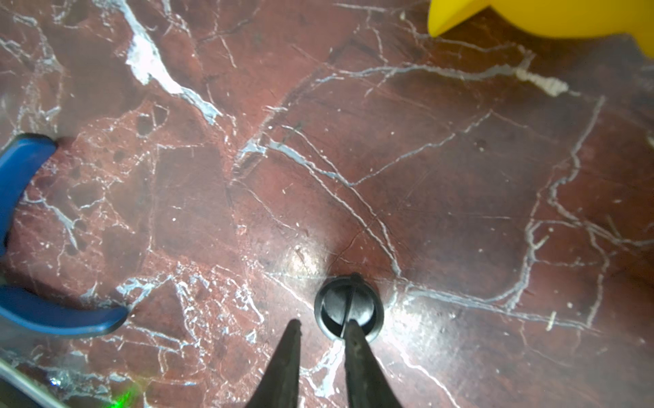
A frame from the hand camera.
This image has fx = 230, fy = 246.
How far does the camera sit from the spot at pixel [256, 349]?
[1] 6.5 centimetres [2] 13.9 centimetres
2
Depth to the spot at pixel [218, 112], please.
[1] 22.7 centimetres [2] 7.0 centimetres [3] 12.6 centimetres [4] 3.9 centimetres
3
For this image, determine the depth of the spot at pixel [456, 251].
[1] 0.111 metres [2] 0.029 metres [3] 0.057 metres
1
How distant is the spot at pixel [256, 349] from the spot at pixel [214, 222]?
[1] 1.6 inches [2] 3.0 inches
2
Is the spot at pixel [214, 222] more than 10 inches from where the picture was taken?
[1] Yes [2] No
2
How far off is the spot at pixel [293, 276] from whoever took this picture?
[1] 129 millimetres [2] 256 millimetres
1
